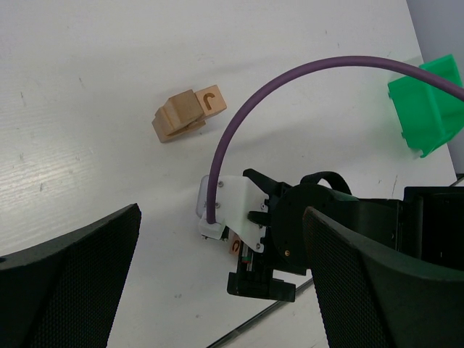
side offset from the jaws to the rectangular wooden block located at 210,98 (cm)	2.0 left
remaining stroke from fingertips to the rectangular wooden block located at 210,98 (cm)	19.0
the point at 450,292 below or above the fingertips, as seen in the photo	below
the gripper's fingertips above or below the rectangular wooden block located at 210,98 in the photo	below
